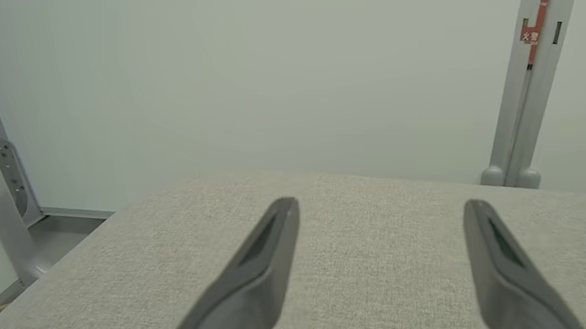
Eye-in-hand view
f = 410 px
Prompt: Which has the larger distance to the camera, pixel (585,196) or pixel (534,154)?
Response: Pixel (534,154)

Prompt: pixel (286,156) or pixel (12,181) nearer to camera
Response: Pixel (286,156)

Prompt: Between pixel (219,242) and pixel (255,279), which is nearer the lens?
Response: Pixel (255,279)

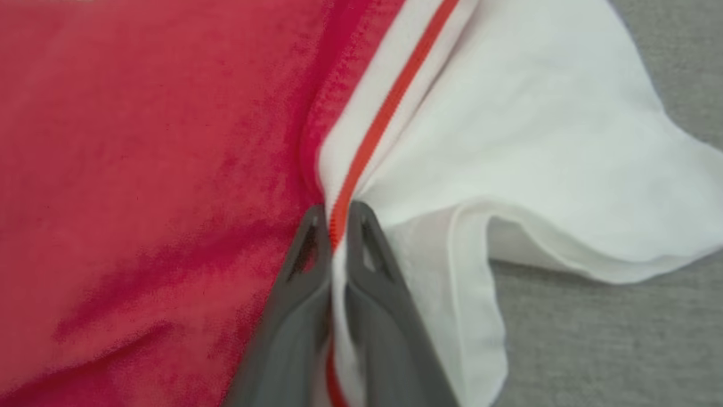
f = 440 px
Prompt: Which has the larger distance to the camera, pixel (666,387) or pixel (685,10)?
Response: Pixel (685,10)

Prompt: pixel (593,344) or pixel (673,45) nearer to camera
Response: Pixel (593,344)

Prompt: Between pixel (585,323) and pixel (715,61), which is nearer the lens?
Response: Pixel (585,323)

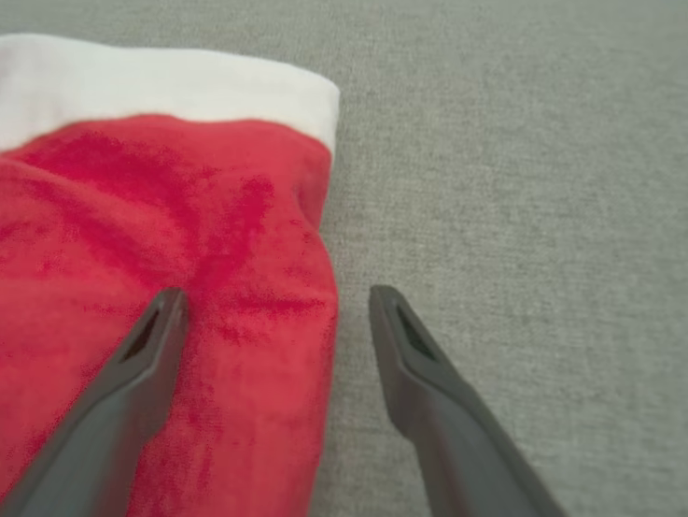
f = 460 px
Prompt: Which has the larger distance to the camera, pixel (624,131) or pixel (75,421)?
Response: Pixel (624,131)

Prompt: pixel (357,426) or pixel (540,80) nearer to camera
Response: Pixel (357,426)

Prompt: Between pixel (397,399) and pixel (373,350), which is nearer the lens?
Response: Pixel (397,399)

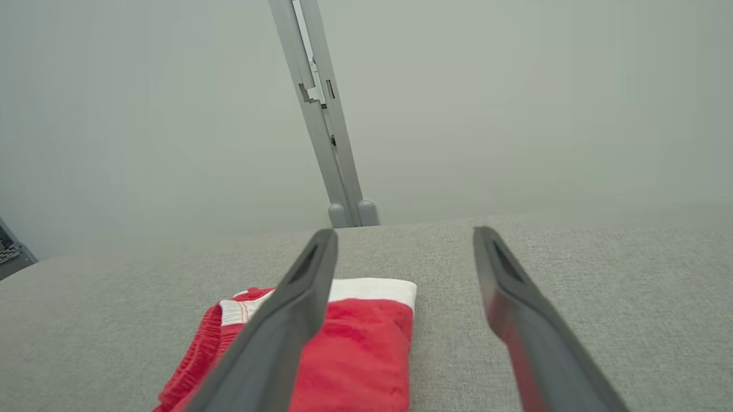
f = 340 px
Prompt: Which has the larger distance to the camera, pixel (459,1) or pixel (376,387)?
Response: Pixel (459,1)

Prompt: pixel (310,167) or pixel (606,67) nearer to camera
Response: Pixel (606,67)

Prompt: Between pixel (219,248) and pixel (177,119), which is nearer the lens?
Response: Pixel (219,248)

